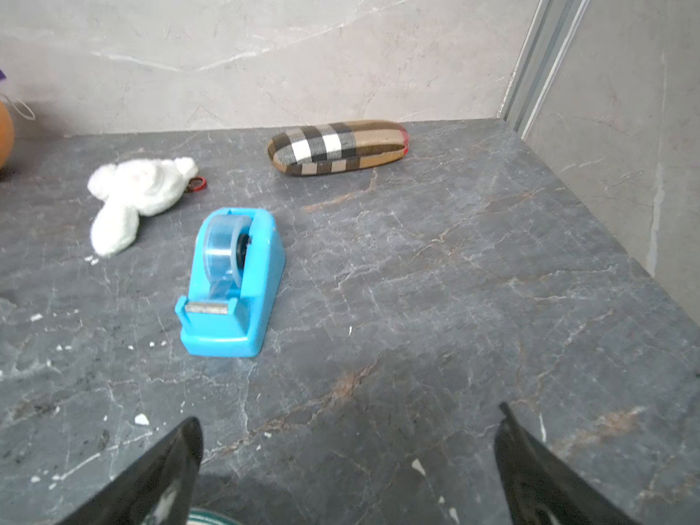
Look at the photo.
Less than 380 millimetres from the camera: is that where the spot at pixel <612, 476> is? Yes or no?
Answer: Yes
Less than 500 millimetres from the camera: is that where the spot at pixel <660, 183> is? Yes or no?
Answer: Yes
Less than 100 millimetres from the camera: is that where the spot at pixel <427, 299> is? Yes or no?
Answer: No
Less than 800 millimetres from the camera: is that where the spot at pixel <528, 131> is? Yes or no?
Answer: Yes
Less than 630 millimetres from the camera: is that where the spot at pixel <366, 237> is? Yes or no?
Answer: Yes
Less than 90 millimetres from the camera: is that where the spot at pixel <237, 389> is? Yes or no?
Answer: No
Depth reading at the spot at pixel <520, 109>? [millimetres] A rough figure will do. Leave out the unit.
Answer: 415
